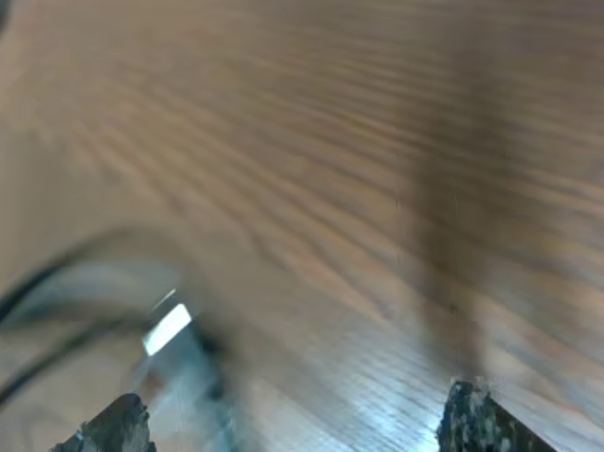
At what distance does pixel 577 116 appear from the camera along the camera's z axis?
23.3 centimetres

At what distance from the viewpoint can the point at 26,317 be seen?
46.8 centimetres

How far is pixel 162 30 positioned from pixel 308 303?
240mm

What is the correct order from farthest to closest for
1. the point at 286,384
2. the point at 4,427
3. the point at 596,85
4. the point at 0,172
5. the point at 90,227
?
the point at 0,172 → the point at 4,427 → the point at 90,227 → the point at 286,384 → the point at 596,85

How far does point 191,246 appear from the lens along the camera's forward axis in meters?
0.357

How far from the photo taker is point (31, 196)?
19.25 inches

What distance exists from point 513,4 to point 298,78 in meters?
0.119

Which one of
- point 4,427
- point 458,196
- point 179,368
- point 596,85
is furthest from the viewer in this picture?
point 4,427

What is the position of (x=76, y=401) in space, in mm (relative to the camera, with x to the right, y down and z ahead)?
(-170, 132, 410)

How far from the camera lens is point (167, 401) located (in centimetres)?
35.1

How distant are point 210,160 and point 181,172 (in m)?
0.028

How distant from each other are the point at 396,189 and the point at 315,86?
82mm

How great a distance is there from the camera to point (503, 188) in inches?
9.68

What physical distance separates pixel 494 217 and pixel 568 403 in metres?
0.080

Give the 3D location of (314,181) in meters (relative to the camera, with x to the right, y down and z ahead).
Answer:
(0.006, -0.024, 0.307)

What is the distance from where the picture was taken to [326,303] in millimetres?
291

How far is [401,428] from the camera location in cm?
25.7

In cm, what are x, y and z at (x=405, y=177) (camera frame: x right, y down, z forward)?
(5.0, -2.3, 27.4)

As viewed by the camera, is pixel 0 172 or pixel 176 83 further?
pixel 0 172

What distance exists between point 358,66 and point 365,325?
0.136 meters

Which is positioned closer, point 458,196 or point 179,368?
point 458,196

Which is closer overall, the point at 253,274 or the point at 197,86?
the point at 253,274

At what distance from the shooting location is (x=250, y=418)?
31.0 cm
